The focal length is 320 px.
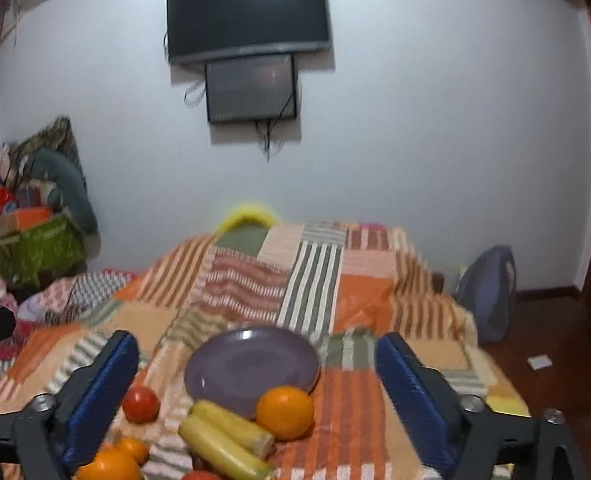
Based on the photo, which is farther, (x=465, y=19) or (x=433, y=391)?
(x=465, y=19)

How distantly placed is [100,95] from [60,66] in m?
0.387

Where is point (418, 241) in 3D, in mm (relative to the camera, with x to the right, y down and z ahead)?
(614, 5, 1540)

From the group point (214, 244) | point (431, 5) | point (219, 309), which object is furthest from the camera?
point (431, 5)

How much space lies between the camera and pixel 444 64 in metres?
1.267

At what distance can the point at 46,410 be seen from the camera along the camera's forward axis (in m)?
0.058

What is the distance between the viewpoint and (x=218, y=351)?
474mm

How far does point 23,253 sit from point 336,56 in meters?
1.718

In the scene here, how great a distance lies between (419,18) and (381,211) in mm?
977

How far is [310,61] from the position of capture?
130.4 cm

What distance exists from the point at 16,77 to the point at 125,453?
2.269 m

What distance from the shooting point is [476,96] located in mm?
1300

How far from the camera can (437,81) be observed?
1295 mm

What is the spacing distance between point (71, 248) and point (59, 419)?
180.6 centimetres

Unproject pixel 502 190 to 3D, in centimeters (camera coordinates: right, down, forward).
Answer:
(108.4, -26.0, 143.4)

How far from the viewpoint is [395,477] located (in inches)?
9.54

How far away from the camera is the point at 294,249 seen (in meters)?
0.774

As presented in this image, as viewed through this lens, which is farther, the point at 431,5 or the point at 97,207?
the point at 97,207

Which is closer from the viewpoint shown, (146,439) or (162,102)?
(146,439)

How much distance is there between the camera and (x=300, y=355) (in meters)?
0.461

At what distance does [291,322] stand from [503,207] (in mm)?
1452

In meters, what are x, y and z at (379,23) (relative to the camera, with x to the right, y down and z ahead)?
(0.419, -0.989, 1.228)

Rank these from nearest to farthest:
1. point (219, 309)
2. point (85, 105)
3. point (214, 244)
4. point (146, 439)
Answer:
point (146, 439), point (219, 309), point (214, 244), point (85, 105)
